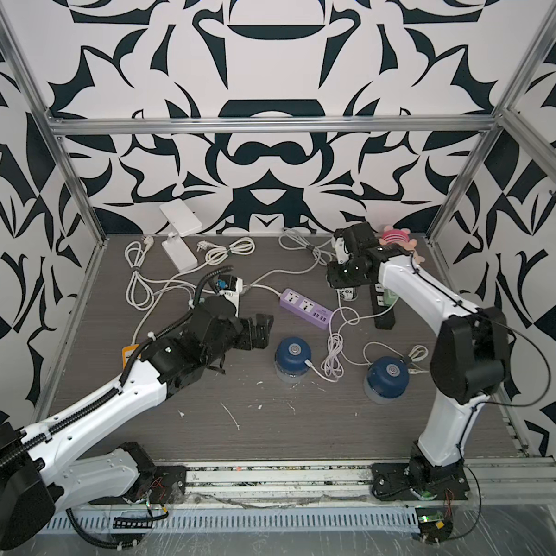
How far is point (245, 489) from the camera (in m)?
0.757
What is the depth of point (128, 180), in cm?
108.5
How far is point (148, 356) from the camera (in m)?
0.538
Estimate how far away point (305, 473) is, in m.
0.769
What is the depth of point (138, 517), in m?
0.743
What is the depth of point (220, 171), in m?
1.069
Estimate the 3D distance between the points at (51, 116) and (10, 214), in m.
0.294
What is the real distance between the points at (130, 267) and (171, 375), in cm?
67.3
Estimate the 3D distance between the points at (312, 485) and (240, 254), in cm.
67.2
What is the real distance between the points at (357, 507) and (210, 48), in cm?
105.6
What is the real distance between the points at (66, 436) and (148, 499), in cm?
40.7
